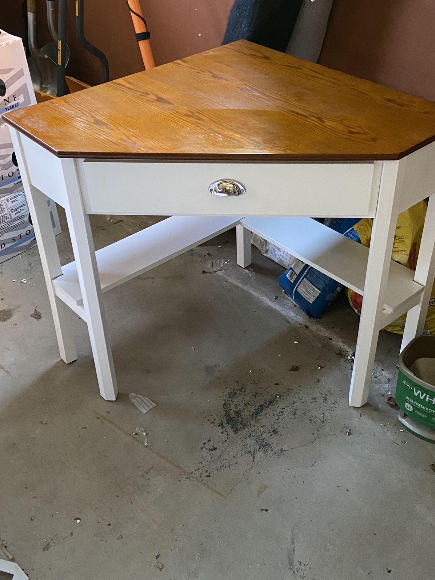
Distance from the lower desk shelf seen at <273, 230> to the desk drawer seen at <255, 181>?
Approximately 0.53m.
What's the span of the desk drawer seen at <255, 181> along its longest direction?
Probably 0.65m.
How wide is the white tapered desk leg seen at <375, 279> where the fingers would close on it?
Close to 0.05m.
Along whichever side is longest, how long is the chrome cup drawer pull seen at <227, 188>?
Approximately 0.08m.
Give the 3D distance separating the chrome cup drawer pull seen at <227, 188> and the blue plastic bag seen at <315, 280>.
Roughly 0.74m.
